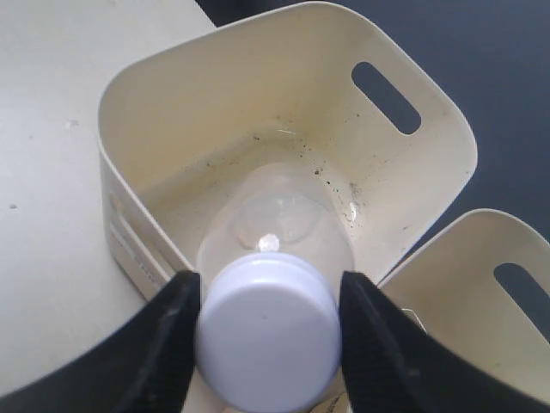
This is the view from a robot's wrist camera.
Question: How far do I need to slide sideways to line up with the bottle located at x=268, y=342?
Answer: Left 0.1 cm.

